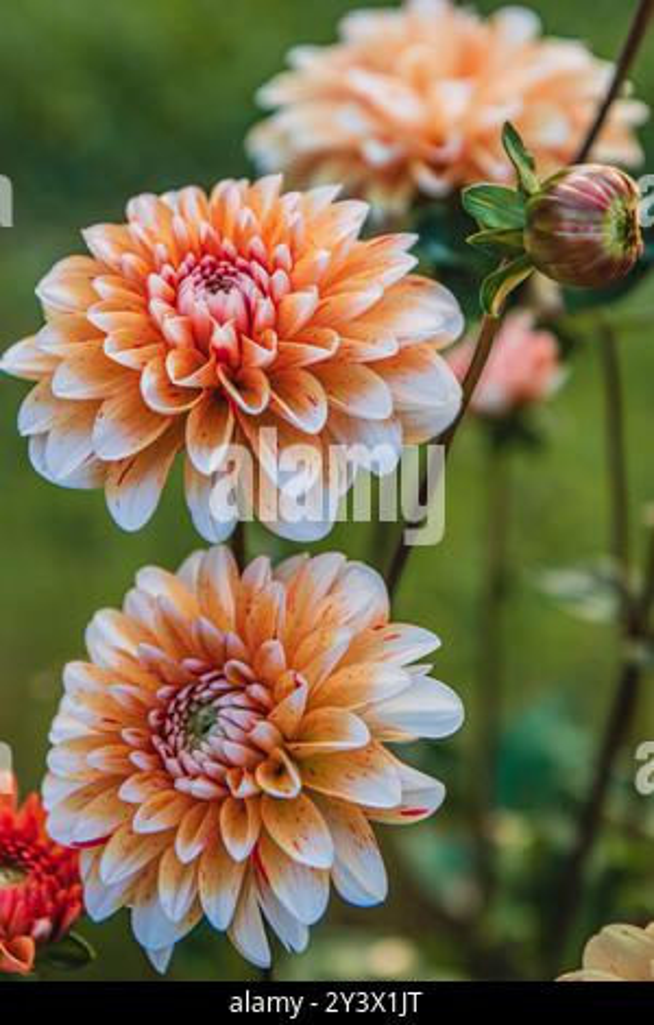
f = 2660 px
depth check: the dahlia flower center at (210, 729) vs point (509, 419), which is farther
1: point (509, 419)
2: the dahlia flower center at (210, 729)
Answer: 1
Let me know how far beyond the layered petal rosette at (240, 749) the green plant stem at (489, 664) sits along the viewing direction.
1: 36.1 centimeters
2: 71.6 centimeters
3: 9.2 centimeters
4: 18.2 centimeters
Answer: 1
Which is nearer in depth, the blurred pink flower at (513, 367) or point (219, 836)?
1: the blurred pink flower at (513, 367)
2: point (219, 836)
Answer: 2
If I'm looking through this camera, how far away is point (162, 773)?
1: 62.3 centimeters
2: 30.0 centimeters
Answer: 1
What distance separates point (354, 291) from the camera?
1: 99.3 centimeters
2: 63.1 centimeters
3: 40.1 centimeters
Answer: 2
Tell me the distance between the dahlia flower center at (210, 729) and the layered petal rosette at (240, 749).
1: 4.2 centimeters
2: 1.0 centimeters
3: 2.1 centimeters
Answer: 2
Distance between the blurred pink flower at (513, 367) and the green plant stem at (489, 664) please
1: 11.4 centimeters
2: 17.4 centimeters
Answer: 1
